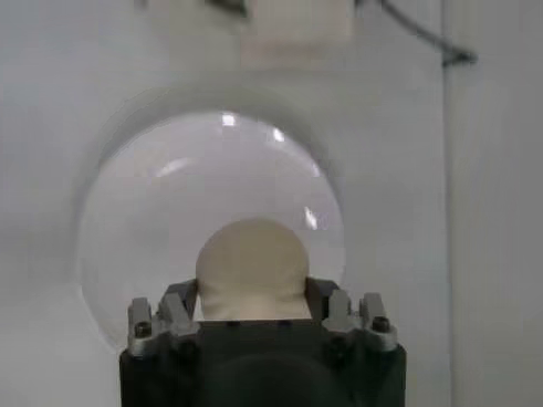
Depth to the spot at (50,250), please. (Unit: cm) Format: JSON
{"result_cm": 39.0}
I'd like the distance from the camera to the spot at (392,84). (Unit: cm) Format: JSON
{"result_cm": 52.3}
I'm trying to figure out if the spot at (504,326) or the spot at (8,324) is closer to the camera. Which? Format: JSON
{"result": "spot at (8,324)"}
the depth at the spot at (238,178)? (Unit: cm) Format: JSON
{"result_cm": 44.9}
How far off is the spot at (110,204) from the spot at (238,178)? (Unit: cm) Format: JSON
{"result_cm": 15.3}
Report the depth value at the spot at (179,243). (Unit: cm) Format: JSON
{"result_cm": 42.9}
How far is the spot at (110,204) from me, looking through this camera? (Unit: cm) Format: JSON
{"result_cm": 39.5}
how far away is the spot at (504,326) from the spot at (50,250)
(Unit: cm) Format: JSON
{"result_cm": 56.8}
